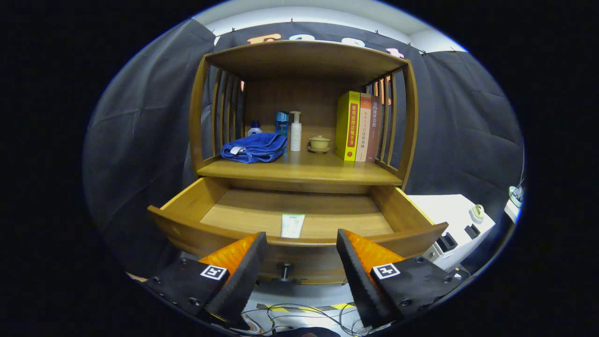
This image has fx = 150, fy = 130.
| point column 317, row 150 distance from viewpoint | 0.627 metres |
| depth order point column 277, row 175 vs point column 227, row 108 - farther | point column 227, row 108 |
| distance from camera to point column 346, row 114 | 0.511 metres |
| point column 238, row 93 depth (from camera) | 0.574 metres |
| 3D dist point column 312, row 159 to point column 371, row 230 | 0.333 metres |
